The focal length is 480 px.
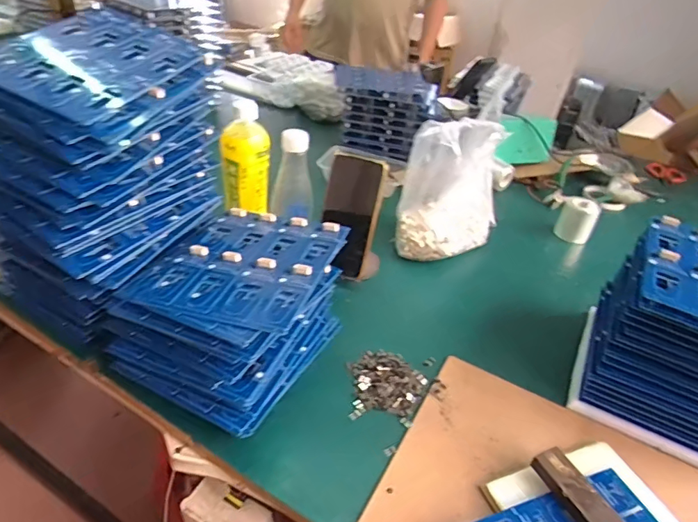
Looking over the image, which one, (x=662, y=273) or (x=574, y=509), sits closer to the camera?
(x=574, y=509)

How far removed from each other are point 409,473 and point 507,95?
3.510 ft

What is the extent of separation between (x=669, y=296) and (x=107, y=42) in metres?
0.64

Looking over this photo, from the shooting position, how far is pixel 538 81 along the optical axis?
1.79m

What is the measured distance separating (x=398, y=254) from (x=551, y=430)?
1.095 feet

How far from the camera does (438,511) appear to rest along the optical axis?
17.11 inches

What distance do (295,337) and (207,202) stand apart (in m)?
0.20

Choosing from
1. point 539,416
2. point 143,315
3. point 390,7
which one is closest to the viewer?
point 143,315

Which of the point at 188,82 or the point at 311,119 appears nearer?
the point at 188,82

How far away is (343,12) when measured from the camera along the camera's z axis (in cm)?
165.9

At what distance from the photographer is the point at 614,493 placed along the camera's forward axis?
0.43 metres

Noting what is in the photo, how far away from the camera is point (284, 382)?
1.686 ft

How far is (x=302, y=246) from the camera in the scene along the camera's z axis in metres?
0.55

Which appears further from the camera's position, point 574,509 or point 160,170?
point 160,170

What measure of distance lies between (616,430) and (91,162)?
1.966 ft

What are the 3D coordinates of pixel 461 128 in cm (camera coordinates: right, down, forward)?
(15.5, -18.2, 66.4)

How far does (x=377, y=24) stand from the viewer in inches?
64.70

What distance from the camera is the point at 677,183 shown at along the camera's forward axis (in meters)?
0.89

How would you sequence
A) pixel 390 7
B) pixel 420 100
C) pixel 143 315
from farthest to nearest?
pixel 390 7
pixel 420 100
pixel 143 315

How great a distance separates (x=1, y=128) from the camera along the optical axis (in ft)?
1.57

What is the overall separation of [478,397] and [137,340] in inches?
14.45

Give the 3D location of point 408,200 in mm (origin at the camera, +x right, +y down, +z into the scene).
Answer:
(93, -94, 757)

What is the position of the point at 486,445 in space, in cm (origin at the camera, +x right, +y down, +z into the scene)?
(14.0, 18.8, 49.1)
